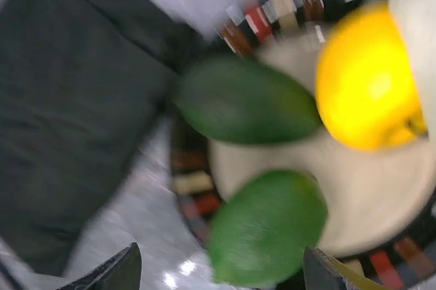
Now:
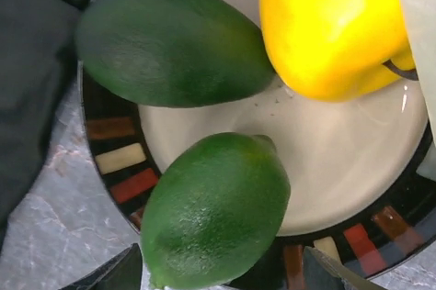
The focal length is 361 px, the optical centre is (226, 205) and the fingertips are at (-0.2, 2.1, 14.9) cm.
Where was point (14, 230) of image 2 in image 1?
[87, 238]
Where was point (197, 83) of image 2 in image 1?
[265, 130]
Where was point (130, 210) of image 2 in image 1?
[195, 226]
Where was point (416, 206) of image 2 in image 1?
[430, 239]
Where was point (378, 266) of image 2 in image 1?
[397, 285]
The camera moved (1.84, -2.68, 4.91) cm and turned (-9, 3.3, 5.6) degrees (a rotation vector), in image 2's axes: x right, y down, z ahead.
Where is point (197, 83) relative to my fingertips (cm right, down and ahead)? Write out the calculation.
In image 1: (265, 130)
Lens distortion: small
With the camera's turn undone = (265, 130) rotated by (9, -3.3, -5.6) degrees = (235, 66)
Disparity in x = 235 - 197 = 38 px
Pixels from centre = 235 - 226 = 9 px
Depth = (focal length * move right - pixels from centre * move ahead) / disparity = (361 * 1.84 - 9 * 4.91) / 38 = (664.24 - 44.19) / 38 = 620.05 / 38 = 16.3 cm
Right of the camera = (x - centre x) * depth / focal length = (197 - 226) * 16.3 / 361 = -1.3 cm
Down from the camera = (y - centre y) * depth / focal length = (83 - 205) * 16.3 / 361 = -5.5 cm
From the fingertips = (right, down, depth) - fingertips = (-1.3, -5.5, 16.3) - (-0.2, 2.1, 14.9) = (-1.1, -7.6, 1.4) cm
Between the fingers? no
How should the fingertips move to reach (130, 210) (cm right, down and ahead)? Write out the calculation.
In image 1: (195, 226)
Lens distortion: small
With the camera's turn undone = (195, 226) rotated by (9, -3.3, -5.6) degrees = (173, 173)
Disparity in x = 173 - 130 = 43 px
Pixels from centre = 173 - 226 = -53 px
Depth = (focal length * move right - pixels from centre * move ahead) / disparity = (361 * 1.84 - (-53) * 4.91) / 43 = (664.24 - (-260.23)) / 43 = 924.47 / 43 = 21.5 cm
Right of the camera = (x - centre x) * depth / focal length = (130 - 226) * 21.5 / 361 = -5.7 cm
Down from the camera = (y - centre y) * depth / focal length = (210 - 205) * 21.5 / 361 = 0.3 cm
From the fingertips = (right, down, depth) - fingertips = (-5.7, 0.3, 21.5) - (-0.2, 2.1, 14.9) = (-5.5, -1.8, 6.6) cm
Between the fingers? no
